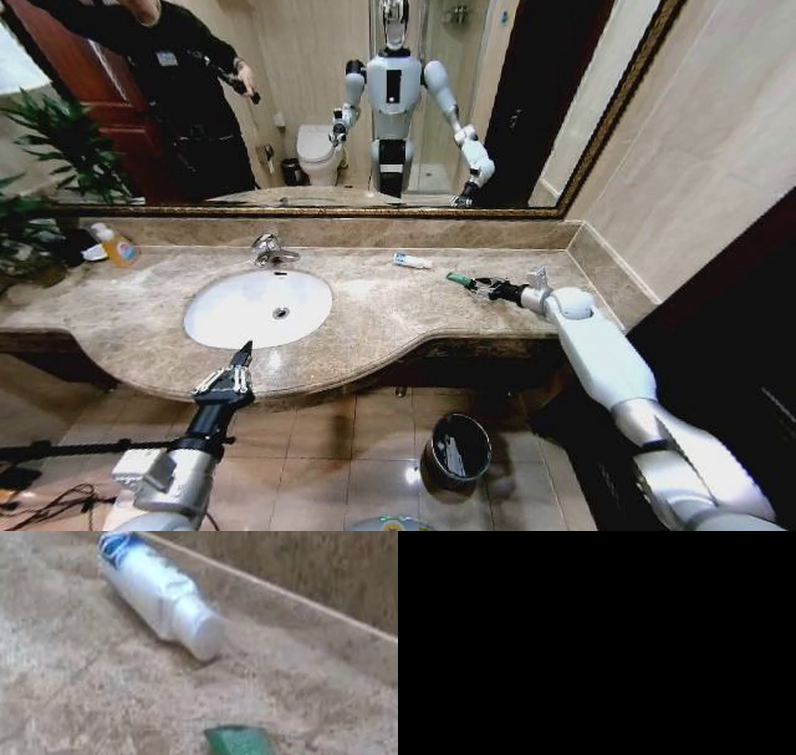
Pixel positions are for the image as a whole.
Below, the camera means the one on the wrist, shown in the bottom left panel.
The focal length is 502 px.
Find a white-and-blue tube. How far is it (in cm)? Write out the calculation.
Pixel: (159, 593)
Endpoints: (137, 615), (183, 573)
Apparent span = √((183 - 137)² + (615 - 573)²) = 62 px
Actual span ≈ 4.4 cm
Distance = focal length × actual span / apparent span = 502 × 4.4 / 62 = 35.6 cm
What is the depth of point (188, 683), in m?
0.337
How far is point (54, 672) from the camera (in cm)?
34.3
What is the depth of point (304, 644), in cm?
37.4
